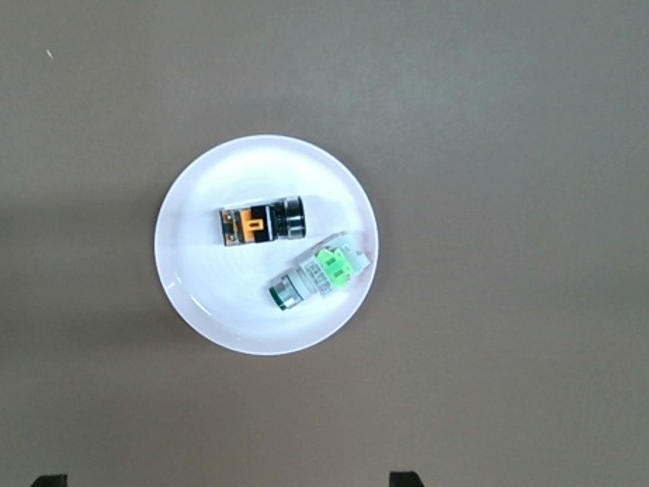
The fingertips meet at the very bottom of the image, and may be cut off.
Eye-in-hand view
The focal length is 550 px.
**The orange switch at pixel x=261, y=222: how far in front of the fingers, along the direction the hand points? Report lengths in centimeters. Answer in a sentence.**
Along the tool axis, the orange switch at pixel x=261, y=222 sits beyond the tool tip by 27.3 cm.

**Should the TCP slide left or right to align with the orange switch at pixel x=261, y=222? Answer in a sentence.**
Compared with the jaws, the orange switch at pixel x=261, y=222 is off to the right.

